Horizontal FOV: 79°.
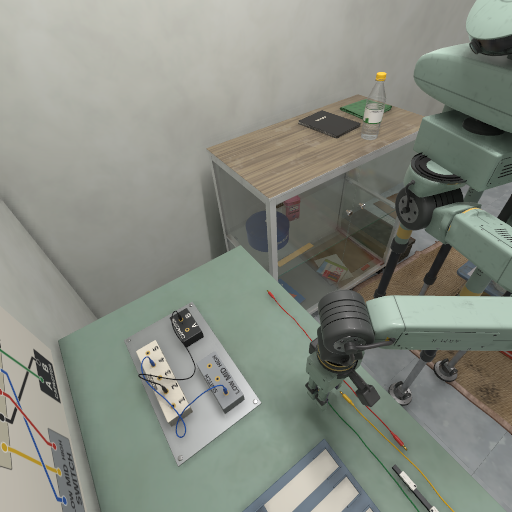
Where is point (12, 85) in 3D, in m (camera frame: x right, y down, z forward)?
(-0.679, -0.476, 0.856)

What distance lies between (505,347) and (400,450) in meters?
0.292

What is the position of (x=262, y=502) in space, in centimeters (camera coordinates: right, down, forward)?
(1.1, 42.8, 53.3)

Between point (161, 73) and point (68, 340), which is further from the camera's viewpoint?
point (161, 73)

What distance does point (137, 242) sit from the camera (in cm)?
138.3

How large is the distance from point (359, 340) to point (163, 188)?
1.121 metres

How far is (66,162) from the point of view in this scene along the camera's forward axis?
3.413 ft

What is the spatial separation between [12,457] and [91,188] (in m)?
0.941

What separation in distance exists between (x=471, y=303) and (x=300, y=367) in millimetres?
391

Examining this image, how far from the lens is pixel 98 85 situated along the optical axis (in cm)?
97.0

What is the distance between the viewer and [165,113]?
44.69 inches

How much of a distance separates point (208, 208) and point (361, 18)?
1.110 m

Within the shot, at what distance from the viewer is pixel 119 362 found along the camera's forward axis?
74.0 cm

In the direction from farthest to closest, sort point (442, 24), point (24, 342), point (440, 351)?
point (442, 24)
point (440, 351)
point (24, 342)

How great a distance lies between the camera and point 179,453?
23.42 inches

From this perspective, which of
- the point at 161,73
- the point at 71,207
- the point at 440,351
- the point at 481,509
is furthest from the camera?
the point at 440,351

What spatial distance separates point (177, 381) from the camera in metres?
0.684

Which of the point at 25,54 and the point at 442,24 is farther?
the point at 442,24

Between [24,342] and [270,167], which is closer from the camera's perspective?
[24,342]

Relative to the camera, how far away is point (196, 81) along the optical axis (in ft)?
3.720

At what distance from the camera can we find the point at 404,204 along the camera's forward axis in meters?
0.750

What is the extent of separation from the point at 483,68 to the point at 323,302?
0.523 meters

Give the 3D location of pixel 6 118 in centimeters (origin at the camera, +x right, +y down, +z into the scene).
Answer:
(-72.2, -39.8, 88.8)
